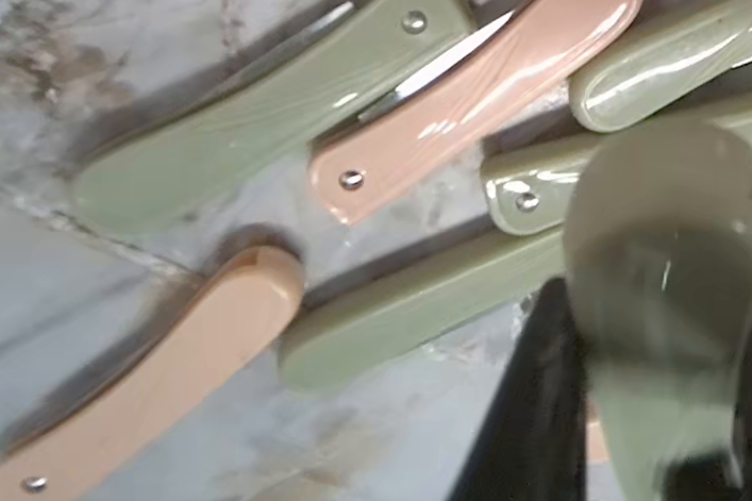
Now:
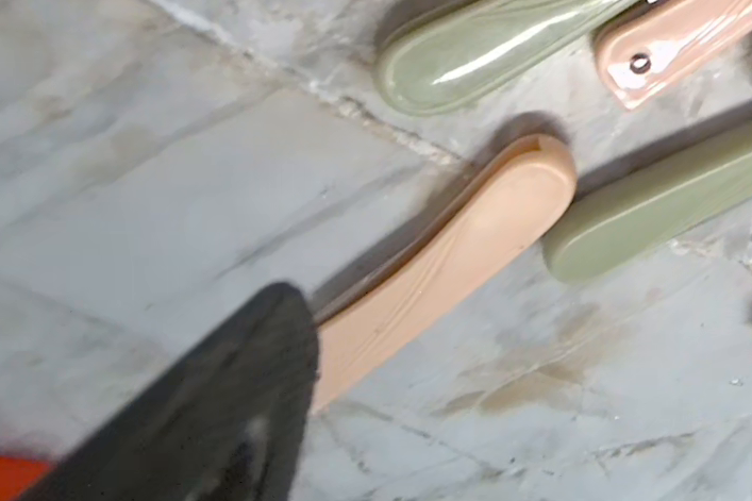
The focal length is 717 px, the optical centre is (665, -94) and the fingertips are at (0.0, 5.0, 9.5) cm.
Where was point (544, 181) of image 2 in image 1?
[259, 295]
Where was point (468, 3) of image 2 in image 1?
[162, 125]
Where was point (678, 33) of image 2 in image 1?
[387, 151]
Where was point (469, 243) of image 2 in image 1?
[187, 354]
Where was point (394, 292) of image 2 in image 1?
[116, 402]
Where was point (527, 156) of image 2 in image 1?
[242, 270]
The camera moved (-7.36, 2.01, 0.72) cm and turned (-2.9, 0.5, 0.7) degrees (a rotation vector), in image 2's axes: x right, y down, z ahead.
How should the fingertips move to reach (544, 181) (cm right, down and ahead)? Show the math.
In image 1: (259, 295)
Lens distortion: small
With the camera's turn undone = (259, 295) rotated by (2.9, -0.5, -0.7) degrees = (266, 256)
Parallax in x = 266 - 544 = -278 px
Pixels from centre = 266 - 665 = -399 px
Depth = (focal length * move right - pixels from centre * move ahead) / parallax = (717 * (-7.36) - (-399) * 0.72) / (-278) = (-5277.12 - (-287.28)) / (-278) = -4989.84 / (-278) = 17.9 cm
Right of the camera ~ -3.0 cm
Down from the camera ~ 6.4 cm
Offset = (right, down, depth) - fingertips = (-3.0, 6.4, 17.9) - (0.0, 5.0, 9.5) = (-3.0, 1.4, 8.4) cm
Is that point where the fingertips would close? no
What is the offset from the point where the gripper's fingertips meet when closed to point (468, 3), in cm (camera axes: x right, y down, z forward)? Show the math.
In image 1: (162, 125)
Lens distortion: small
With the camera's turn undone = (162, 125) rotated by (2.9, -0.5, -0.7) degrees = (162, 93)
Parallax in x = 162 - 468 = -306 px
Pixels from centre = 162 - 665 = -503 px
Depth = (focal length * move right - pixels from centre * move ahead) / parallax = (717 * (-7.36) - (-503) * 0.72) / (-306) = (-5277.12 - (-362.16)) / (-306) = -4914.96 / (-306) = 16.1 cm
Right of the camera ~ -4.4 cm
Down from the camera ~ 2.0 cm
Offset = (right, down, depth) - fingertips = (-4.4, 2.0, 16.1) - (0.0, 5.0, 9.5) = (-4.4, -3.0, 6.6) cm
Is that point where the fingertips would close? no
